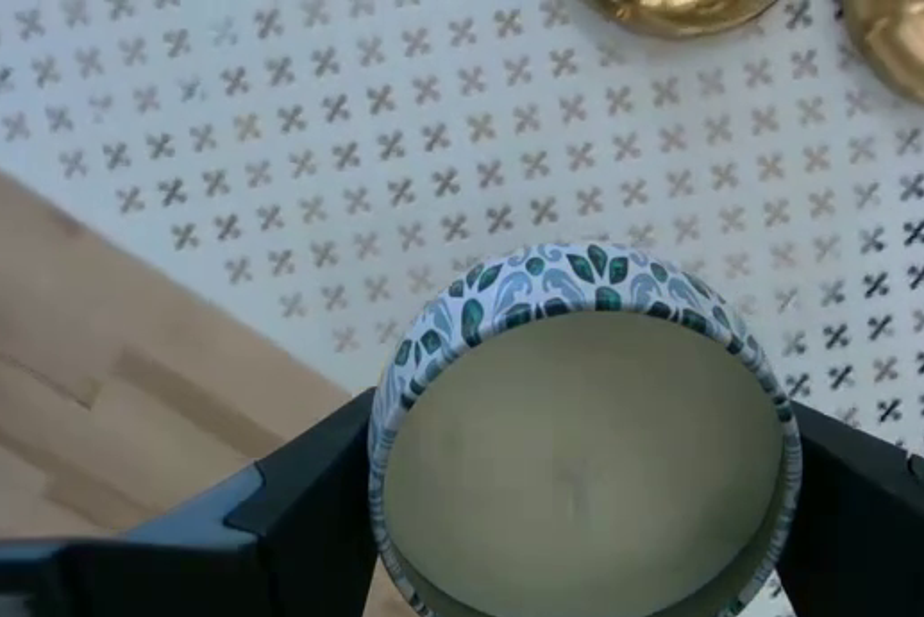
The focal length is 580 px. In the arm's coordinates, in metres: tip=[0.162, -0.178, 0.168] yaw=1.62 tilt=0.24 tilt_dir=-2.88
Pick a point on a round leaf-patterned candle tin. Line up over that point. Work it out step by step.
Round leaf-patterned candle tin: pixel (583, 447)
Spot straight below the gripper: (576, 419)
Gap right in the picture ~ -0.001 m
Gap up in the picture ~ 0.003 m
Picture right, in the arm's axes = (cos(yaw), sin(yaw)) = (cos(1.62), sin(1.62)) = (-0.049, 0.999)
Picture up, in the arm's axes = (-sin(yaw), cos(yaw)) = (-0.999, -0.049)
Move = gap right * picture right + gap up * picture up = -0.001 * (-0.049, 0.999) + 0.003 * (-0.999, -0.049) = (-0.003, -0.001) m
Goal = tip + move = (0.162, -0.178) + (-0.003, -0.001) = (0.159, -0.179) m
Length of the move = sqrt((-0.003)**2 + (-0.001)**2) = 0.003 m
Lined up before the move (within 0.02 m)? 0.003 < 0.02, so yes
